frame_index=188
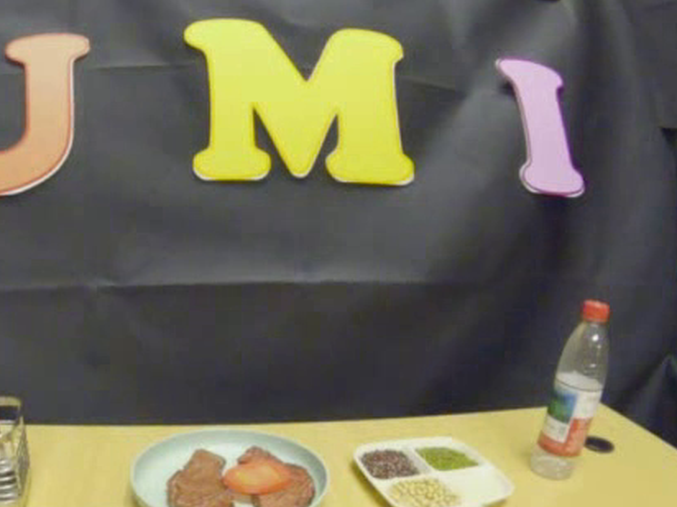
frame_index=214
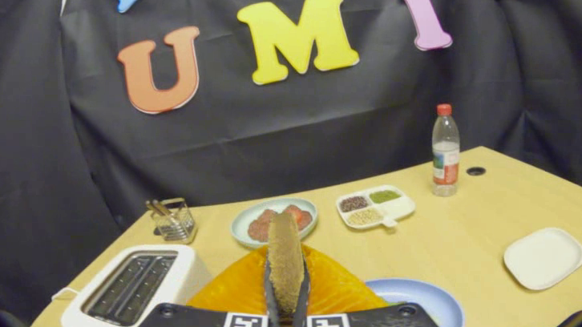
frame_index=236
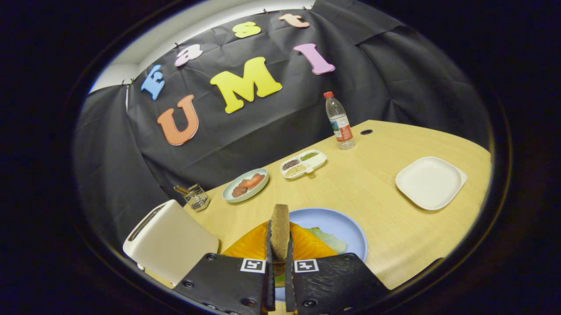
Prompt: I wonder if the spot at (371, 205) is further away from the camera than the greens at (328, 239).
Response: Yes

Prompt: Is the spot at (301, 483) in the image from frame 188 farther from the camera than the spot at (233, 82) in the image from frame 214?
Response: No

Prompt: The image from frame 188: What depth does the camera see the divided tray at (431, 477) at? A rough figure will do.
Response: 53 centimeters

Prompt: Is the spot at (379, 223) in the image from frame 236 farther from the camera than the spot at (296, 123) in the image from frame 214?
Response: No

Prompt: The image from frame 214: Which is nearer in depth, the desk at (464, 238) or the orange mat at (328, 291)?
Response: The orange mat

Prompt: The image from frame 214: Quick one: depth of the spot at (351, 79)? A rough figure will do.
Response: 78 centimeters

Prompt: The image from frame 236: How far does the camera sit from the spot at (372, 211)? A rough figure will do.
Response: 20 centimeters

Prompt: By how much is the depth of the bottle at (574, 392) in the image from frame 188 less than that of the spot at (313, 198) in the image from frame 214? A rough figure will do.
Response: 13 centimeters

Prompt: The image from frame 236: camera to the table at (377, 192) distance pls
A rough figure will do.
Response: 23 centimeters

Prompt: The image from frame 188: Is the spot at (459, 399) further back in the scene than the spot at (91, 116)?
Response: Yes

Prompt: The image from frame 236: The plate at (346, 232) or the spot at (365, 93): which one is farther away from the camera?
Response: The spot at (365, 93)

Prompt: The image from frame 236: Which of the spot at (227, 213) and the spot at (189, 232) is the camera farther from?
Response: The spot at (227, 213)

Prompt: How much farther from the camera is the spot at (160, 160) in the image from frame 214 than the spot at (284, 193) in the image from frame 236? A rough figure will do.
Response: 45 centimeters

